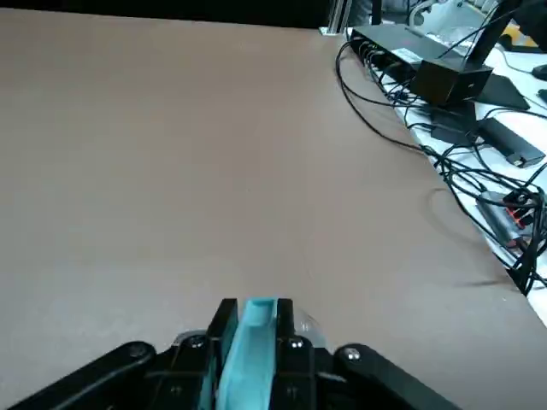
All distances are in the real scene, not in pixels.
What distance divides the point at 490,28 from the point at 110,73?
2.702 feet

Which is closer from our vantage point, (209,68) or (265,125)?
(265,125)

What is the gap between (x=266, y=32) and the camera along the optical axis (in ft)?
3.052

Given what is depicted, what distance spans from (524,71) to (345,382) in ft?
4.088

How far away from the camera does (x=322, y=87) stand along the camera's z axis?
2.490 ft

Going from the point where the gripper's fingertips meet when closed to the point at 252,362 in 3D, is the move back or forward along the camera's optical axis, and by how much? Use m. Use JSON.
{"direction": "back", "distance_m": 0.033}

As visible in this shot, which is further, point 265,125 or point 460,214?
point 265,125

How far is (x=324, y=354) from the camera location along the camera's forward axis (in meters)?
0.113

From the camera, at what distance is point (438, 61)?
2.331 ft

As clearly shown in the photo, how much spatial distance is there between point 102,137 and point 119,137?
26mm

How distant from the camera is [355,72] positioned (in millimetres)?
835

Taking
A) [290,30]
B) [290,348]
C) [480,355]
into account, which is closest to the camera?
[290,348]

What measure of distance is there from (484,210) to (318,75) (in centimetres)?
47.8

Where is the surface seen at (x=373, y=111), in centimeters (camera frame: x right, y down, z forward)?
(21.5, -21.4, 71.9)

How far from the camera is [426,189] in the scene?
1.870 feet

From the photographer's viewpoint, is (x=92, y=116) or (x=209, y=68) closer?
(x=92, y=116)

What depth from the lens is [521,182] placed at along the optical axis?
614mm

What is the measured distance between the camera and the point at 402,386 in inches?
3.43

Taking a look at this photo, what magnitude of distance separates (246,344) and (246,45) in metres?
0.868

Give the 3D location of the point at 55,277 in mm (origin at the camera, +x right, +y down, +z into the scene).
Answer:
(-253, 78, 380)

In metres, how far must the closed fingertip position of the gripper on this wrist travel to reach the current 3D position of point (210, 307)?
0.242

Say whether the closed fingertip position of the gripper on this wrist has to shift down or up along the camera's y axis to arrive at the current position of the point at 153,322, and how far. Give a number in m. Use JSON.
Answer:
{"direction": "down", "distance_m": 0.073}

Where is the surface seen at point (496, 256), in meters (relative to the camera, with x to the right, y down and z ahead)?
(0.330, 0.070, 0.491)

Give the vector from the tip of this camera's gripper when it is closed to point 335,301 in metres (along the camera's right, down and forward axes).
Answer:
(0.082, 0.062, 0.250)

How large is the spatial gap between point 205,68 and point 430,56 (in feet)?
1.791

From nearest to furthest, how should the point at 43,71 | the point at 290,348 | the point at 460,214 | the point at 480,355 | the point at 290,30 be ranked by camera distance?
1. the point at 290,348
2. the point at 480,355
3. the point at 460,214
4. the point at 43,71
5. the point at 290,30

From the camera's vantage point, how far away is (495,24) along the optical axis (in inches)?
28.19
